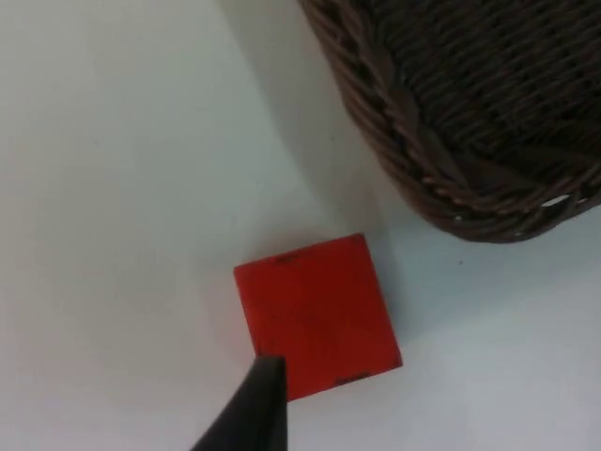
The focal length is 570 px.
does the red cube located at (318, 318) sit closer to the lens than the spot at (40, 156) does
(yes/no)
Yes
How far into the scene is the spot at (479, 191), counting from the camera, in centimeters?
20.6
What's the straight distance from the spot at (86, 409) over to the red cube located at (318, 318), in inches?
4.3
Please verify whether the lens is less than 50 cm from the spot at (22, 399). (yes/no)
Yes
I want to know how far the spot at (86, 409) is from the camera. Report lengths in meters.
0.238
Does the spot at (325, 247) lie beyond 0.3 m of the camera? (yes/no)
No
